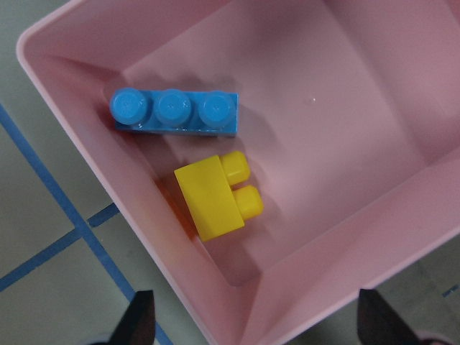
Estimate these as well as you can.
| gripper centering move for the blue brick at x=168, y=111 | Left: 6 cm and up: 9 cm |
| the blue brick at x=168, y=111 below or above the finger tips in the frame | Above |
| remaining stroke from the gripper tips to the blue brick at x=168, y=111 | 8 cm |
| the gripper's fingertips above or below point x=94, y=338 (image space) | Above |
